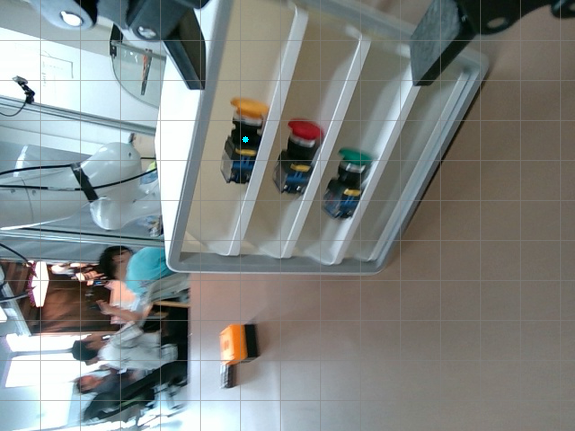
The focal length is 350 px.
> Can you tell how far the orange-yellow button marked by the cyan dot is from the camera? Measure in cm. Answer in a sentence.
The camera's distance to the orange-yellow button marked by the cyan dot comes out to 33 centimeters.
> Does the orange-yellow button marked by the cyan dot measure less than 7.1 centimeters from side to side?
yes
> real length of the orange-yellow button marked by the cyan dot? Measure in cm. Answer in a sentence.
Lengthwise, the orange-yellow button marked by the cyan dot comes in at around 8 centimeters.
